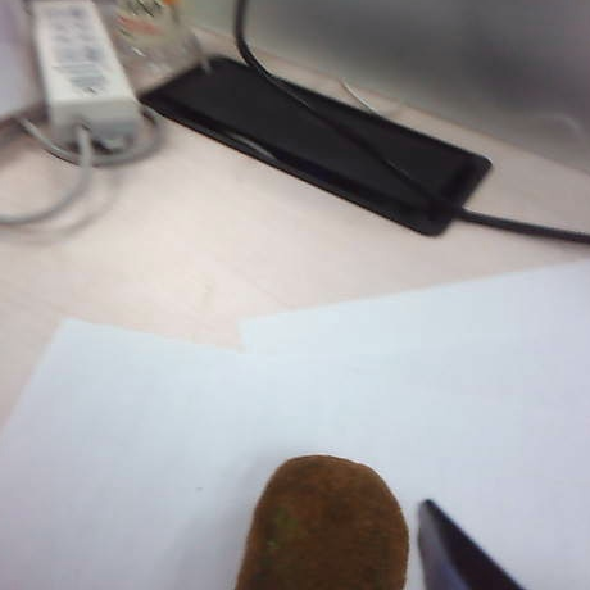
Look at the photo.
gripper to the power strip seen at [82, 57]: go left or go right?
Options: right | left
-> left
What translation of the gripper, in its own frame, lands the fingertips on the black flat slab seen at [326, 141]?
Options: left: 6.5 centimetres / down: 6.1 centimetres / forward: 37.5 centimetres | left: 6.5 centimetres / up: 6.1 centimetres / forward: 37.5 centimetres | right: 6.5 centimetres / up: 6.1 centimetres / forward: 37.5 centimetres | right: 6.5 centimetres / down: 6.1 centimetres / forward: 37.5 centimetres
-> right: 6.5 centimetres / down: 6.1 centimetres / forward: 37.5 centimetres
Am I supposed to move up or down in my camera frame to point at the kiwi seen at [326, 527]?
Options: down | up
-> down
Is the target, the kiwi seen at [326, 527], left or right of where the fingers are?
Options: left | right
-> right
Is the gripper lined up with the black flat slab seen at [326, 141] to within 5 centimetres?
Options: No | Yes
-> No
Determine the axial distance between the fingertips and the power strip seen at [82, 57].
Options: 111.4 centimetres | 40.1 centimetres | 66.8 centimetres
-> 40.1 centimetres
